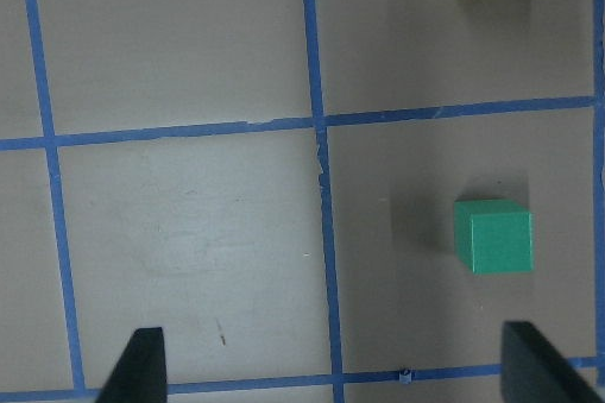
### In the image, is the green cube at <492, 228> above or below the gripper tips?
In the image, the green cube at <492, 228> is above the gripper tips.

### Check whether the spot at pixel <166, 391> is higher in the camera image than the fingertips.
No.

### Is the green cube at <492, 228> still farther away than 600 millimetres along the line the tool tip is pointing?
No

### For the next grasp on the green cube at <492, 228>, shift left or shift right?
Relative to the gripper, the green cube at <492, 228> is on the right.

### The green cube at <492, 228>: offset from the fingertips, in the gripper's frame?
In the end effector's own frame, reaching the green cube at <492, 228> takes a move of 154 millimetres right, 45 millimetres down and 280 millimetres forward.

